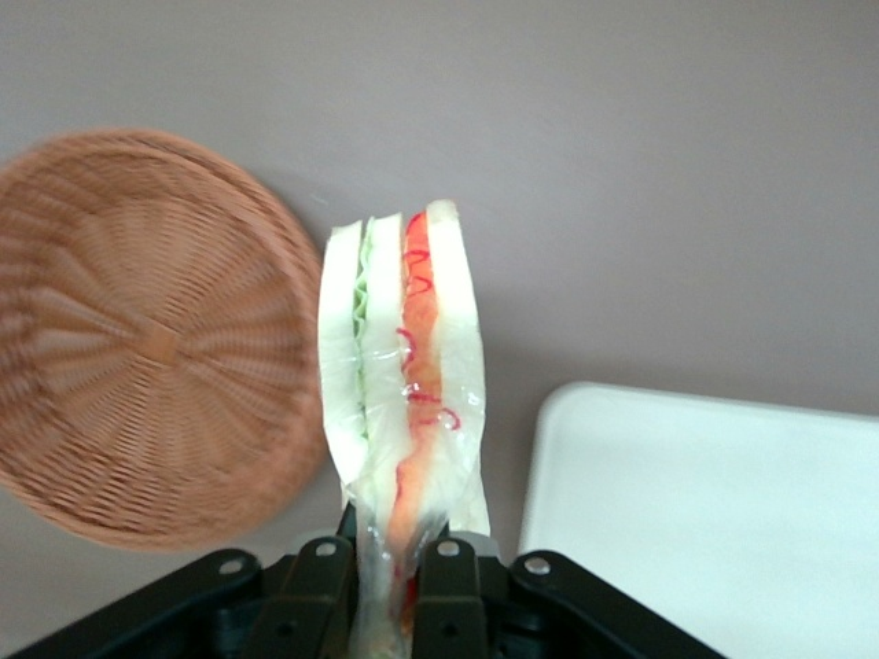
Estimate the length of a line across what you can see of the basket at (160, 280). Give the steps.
Actual span ≈ 28.6 cm
Edges: (162, 133), (162, 549)
Apparent span = 549 - 133 = 416 px
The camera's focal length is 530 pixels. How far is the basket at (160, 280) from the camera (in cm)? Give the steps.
Depth = focal length · actual span / apparent span = 530 · 28.6 / 416 = 36.4 cm
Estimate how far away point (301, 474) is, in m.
0.36
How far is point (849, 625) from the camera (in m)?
0.41
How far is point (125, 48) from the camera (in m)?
0.39
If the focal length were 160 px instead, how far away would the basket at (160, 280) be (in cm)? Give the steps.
Depth = focal length · actual span / apparent span = 160 · 28.6 / 416 = 11.0 cm
